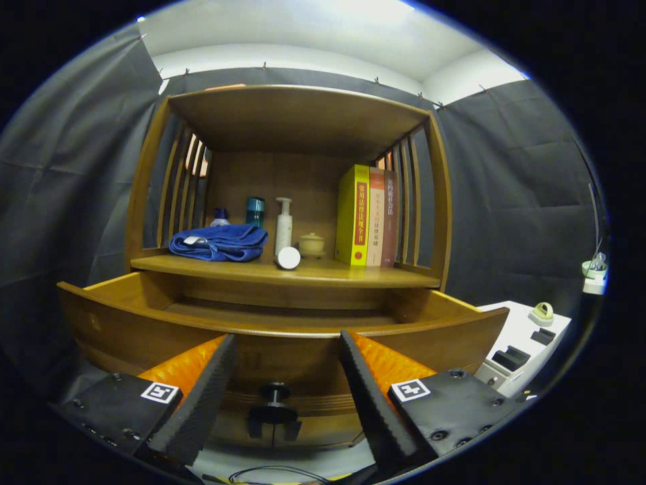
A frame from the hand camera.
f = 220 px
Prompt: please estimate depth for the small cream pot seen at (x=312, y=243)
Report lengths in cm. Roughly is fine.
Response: 54 cm

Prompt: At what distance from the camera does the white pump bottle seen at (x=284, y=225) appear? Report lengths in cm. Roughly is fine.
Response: 53 cm

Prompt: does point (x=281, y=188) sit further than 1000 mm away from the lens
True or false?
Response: False

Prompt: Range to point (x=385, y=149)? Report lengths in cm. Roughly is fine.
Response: 55 cm

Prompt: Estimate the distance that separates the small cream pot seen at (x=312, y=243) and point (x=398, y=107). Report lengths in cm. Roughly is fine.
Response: 41 cm

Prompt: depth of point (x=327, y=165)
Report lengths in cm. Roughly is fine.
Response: 64 cm

